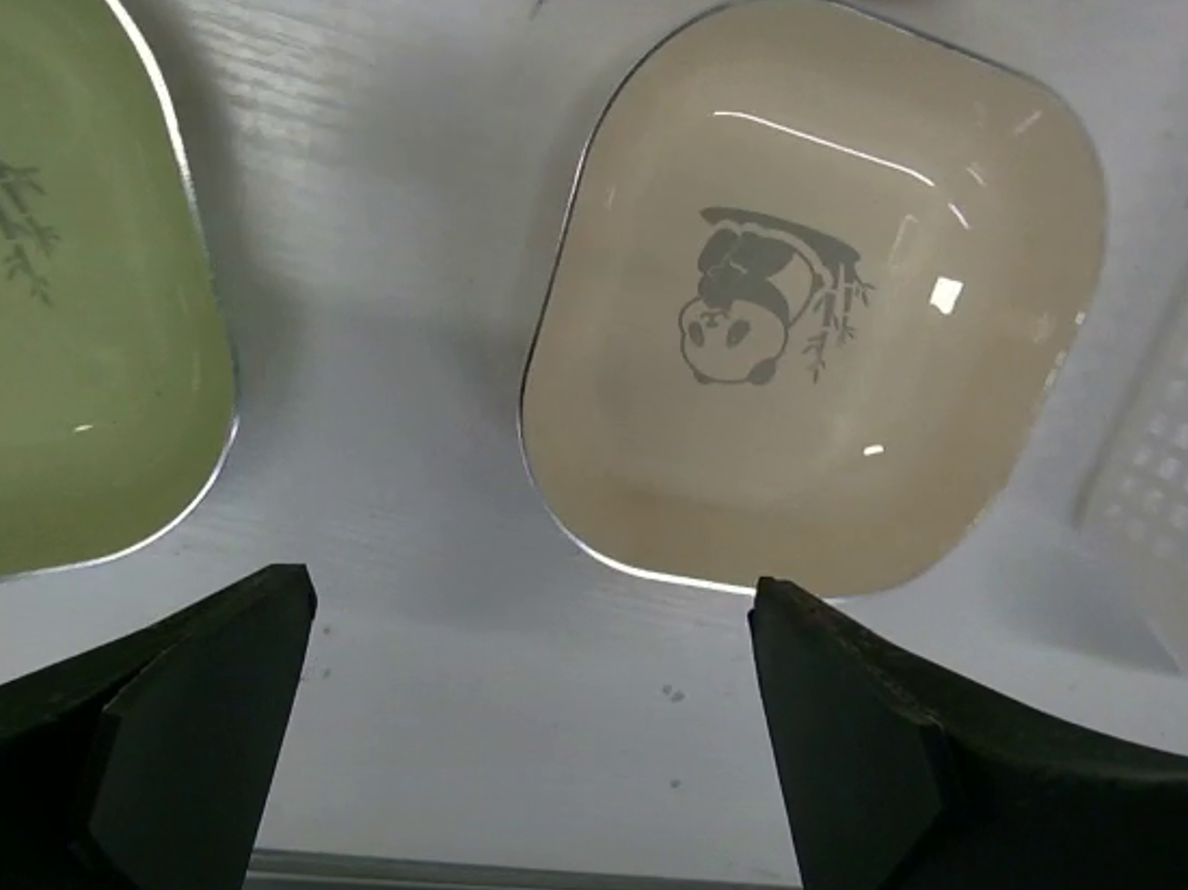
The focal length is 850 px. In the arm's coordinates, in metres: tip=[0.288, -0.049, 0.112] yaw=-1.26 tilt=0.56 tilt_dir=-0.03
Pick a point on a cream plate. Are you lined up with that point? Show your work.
Cream plate: pixel (826, 273)
Spot straight below the gripper: (466, 433)
Gap right in the image ≈ 0.104 m
Gap up in the image ≈ 0.043 m
Image right, in the arm's axes = (cos(yaw), sin(yaw)) = (cos(-1.26), sin(-1.26)) = (0.306, -0.952)
Image up, in the arm's axes = (-sin(yaw), cos(yaw)) = (0.952, 0.306)
Move = gap right × image right + gap up × image up = 0.104 × (0.306, -0.952) + 0.043 × (0.952, 0.306) = (0.073, -0.086) m
New position = tip + move = (0.288, -0.049) + (0.073, -0.086) = (0.361, -0.135) m
Distance to move = √(0.073² + (-0.086)²) = 0.113 m
Lined up (within 0.02 m)? 0.113 ≥ 0.02, so no
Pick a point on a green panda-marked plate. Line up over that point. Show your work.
Green panda-marked plate: pixel (52, 361)
Spot straight below the gripper: (466, 433)
Gap right in the image ≈ -0.104 m
Gap up in the image ≈ 0.025 m
Image right, in the arm's axes = (cos(yaw), sin(yaw)) = (cos(-1.26), sin(-1.26)) = (0.306, -0.952)
Image up, in the arm's axes = (-sin(yaw), cos(yaw)) = (0.952, 0.306)
Move = gap right × image right + gap up × image up = -0.104 × (0.306, -0.952) + 0.025 × (0.952, 0.306) = (-0.008, 0.107) m
New position = tip + move = (0.288, -0.049) + (-0.008, 0.107) = (0.280, 0.058) m
Distance to move = √((-0.008)² + 0.107²) = 0.107 m
Lined up before the move (within 0.02 m)? 0.107 ≥ 0.02, so no
